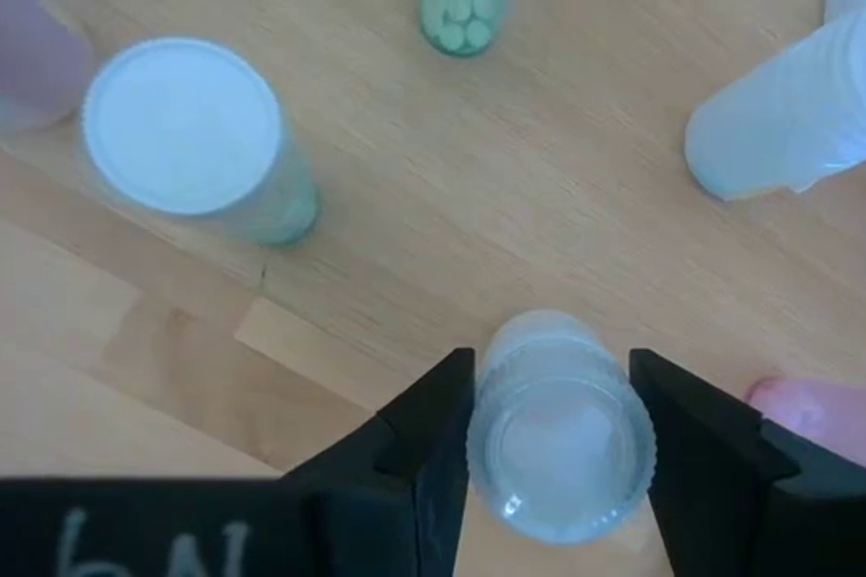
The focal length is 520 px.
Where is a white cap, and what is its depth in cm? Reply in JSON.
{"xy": [185, 135], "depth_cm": 7.4}
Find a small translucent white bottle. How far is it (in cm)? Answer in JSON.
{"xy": [562, 443], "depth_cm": 8.3}
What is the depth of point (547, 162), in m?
0.149
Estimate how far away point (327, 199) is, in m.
0.137
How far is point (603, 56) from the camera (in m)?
0.154
